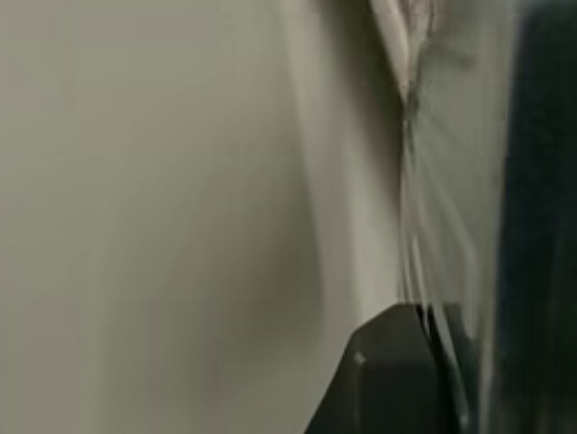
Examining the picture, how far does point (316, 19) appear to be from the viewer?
255 millimetres

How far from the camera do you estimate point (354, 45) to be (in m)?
0.281

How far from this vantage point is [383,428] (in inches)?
2.65

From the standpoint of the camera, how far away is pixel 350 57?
278mm

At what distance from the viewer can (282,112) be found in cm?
22.8
